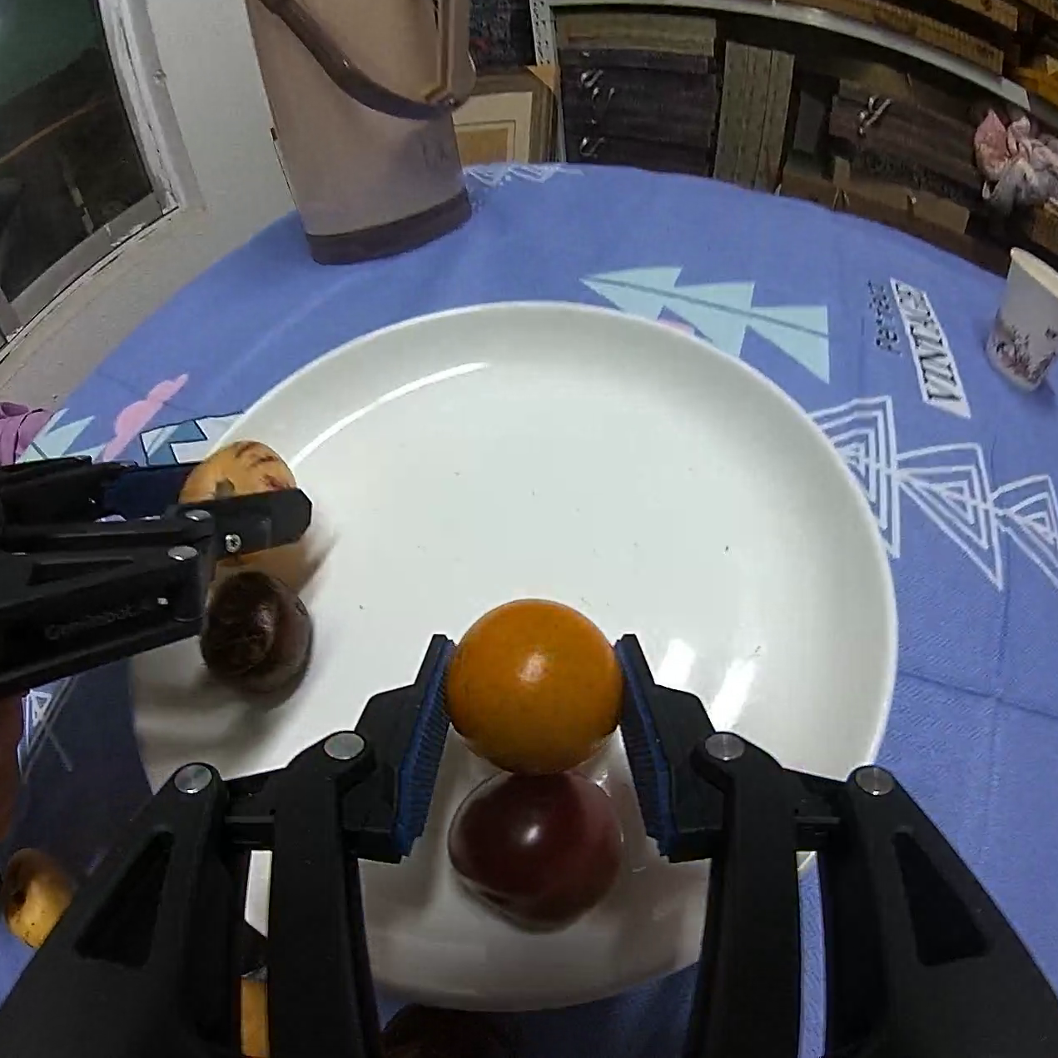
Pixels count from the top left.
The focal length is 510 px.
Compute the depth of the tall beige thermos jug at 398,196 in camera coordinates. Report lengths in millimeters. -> 337 millimeters
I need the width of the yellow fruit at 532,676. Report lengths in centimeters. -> 3.5 centimeters
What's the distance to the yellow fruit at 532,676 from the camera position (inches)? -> 3.6 inches
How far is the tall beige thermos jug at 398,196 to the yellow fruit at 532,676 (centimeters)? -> 39.4 centimeters
